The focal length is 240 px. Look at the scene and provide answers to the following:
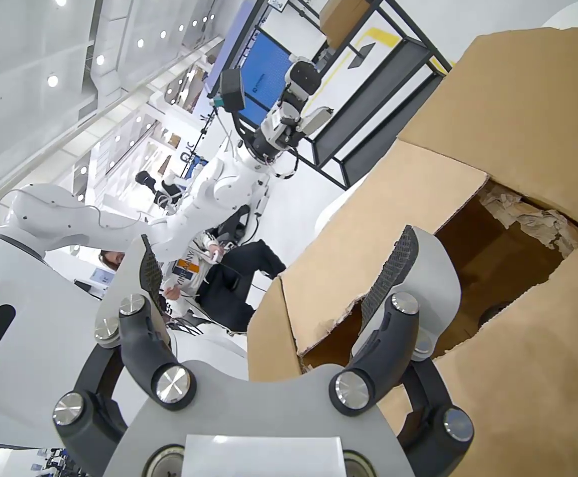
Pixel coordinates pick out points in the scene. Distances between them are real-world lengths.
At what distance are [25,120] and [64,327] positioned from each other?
5114 millimetres

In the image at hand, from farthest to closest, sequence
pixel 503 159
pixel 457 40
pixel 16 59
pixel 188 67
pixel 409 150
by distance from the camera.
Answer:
pixel 188 67 > pixel 16 59 > pixel 457 40 > pixel 409 150 > pixel 503 159

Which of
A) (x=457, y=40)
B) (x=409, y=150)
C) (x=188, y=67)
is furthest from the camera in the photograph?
(x=188, y=67)

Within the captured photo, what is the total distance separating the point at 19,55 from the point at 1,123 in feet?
3.328

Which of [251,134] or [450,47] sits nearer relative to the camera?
[251,134]

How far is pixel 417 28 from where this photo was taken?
97.5 centimetres

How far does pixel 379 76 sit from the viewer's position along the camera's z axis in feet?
4.164

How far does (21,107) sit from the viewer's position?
2969 mm

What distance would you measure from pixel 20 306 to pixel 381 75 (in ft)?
5.324

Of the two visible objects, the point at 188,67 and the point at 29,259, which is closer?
the point at 29,259

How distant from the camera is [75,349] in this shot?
33.2cm

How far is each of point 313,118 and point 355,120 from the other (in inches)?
43.59

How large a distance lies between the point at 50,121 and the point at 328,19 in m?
5.111

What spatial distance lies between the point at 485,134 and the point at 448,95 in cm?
6.4

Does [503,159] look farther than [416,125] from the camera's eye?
No

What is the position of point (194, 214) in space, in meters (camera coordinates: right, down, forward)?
(-0.216, -0.050, 0.516)

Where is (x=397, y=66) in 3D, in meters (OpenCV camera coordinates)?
(0.543, -0.862, 1.164)

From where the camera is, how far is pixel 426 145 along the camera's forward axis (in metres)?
0.220

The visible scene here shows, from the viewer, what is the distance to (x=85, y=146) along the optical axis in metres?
3.772

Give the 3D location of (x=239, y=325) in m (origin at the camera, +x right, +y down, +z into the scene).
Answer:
(-0.270, 0.449, 1.247)

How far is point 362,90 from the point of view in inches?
53.66

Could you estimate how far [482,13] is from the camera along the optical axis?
4.000 feet

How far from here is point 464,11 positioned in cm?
134.5
